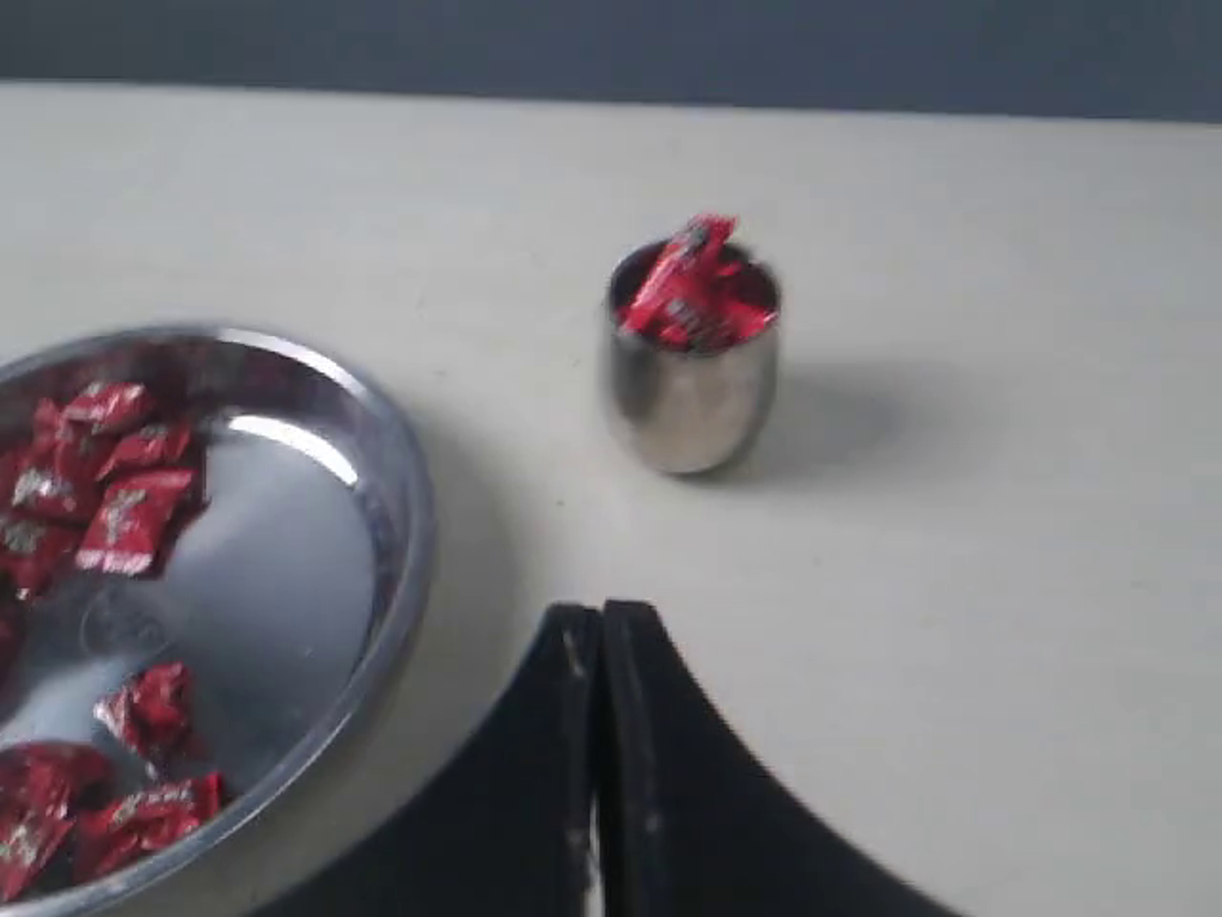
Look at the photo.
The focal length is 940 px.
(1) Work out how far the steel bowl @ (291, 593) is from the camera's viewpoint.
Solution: About 37.2 cm.
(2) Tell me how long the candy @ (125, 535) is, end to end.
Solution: About 4.4 cm.
